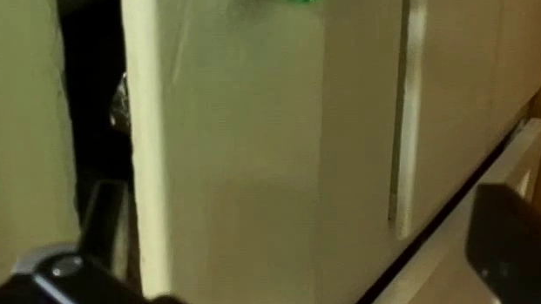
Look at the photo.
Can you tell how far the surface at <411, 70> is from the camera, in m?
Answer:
Roughly 0.454 metres
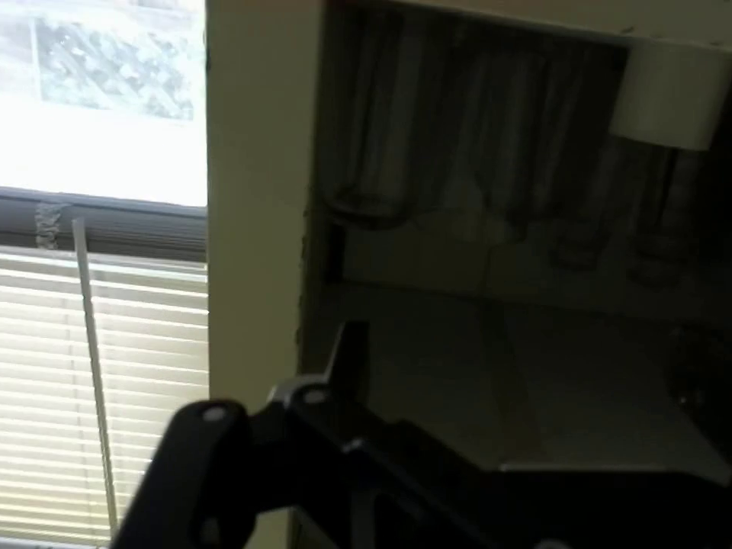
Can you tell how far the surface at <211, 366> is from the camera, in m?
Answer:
Roughly 0.298 metres
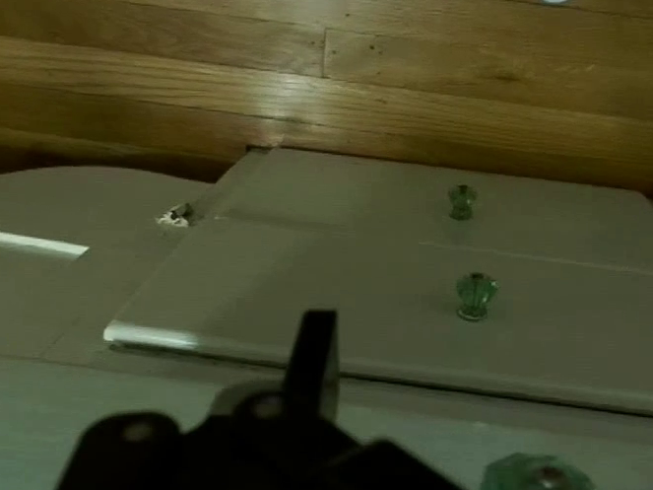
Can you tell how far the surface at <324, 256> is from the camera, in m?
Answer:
Roughly 0.595 metres
